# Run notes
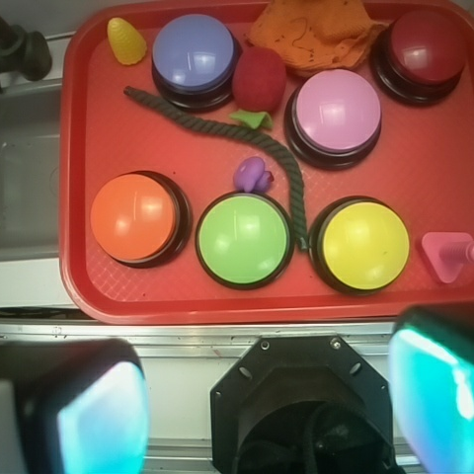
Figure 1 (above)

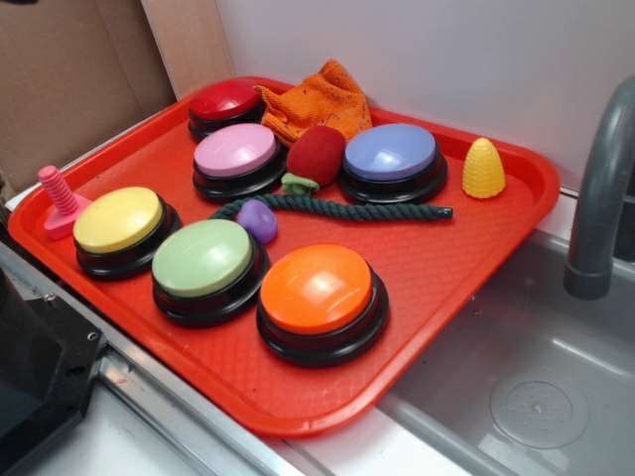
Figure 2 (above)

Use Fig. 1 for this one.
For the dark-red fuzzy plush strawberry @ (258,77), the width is 43 millimetres.
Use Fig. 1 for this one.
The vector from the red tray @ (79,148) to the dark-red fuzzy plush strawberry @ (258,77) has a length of 176 millimetres.
